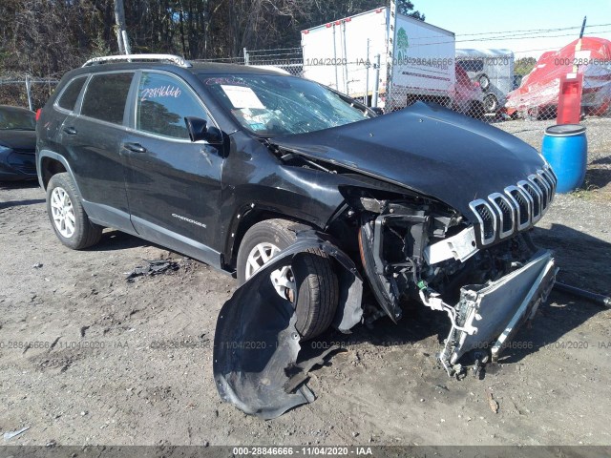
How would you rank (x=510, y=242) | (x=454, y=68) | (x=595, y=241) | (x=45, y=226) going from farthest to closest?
1. (x=454, y=68)
2. (x=45, y=226)
3. (x=595, y=241)
4. (x=510, y=242)

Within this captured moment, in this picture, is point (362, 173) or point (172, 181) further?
point (172, 181)

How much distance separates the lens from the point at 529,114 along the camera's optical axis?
15969mm

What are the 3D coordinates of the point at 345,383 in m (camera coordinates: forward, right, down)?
(3.04, 0.24, 0.94)

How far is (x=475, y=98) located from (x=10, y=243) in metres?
15.6

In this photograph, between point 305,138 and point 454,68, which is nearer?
point 305,138

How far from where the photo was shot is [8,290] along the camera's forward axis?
4434mm

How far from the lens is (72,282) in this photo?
456 cm

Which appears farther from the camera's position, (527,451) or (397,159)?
(397,159)

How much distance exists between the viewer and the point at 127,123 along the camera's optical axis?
430cm

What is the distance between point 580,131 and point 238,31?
777 inches

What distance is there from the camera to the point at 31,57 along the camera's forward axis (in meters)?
18.3

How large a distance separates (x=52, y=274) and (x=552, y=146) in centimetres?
659

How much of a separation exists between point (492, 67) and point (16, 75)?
17.6m

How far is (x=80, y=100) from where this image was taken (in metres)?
4.97

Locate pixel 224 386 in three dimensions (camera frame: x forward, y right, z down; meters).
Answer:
(2.88, -0.47, 0.92)

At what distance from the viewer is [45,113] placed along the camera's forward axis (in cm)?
539

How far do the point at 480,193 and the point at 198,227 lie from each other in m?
2.08

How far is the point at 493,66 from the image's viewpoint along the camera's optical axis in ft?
63.2

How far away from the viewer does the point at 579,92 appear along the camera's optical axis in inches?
355

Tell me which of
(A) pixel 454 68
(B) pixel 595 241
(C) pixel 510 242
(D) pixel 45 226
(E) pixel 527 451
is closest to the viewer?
(E) pixel 527 451

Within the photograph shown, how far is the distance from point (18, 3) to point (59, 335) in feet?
61.2

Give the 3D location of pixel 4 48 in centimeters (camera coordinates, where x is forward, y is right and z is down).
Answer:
(1786, -1085, -652)
